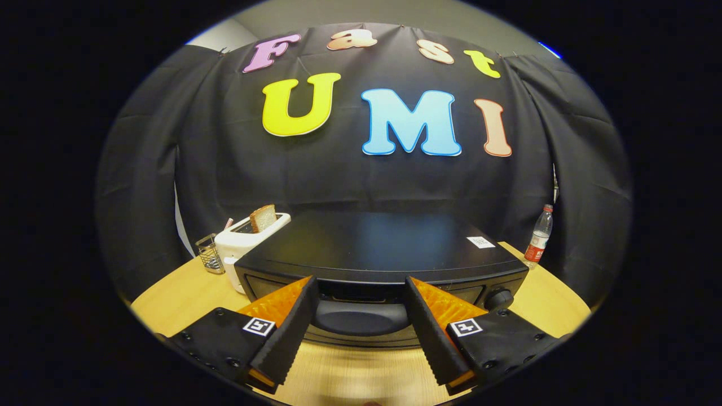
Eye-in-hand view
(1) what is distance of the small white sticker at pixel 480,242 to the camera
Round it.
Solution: 21 centimetres
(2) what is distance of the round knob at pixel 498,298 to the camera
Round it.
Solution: 13 centimetres
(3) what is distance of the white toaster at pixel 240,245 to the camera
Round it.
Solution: 25 centimetres
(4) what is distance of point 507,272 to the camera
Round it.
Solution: 14 centimetres
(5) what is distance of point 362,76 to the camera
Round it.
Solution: 52 centimetres
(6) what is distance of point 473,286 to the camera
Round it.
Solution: 14 centimetres
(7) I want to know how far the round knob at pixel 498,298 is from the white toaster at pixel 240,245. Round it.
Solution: 37 centimetres
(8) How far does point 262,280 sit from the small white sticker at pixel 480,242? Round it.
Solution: 27 centimetres
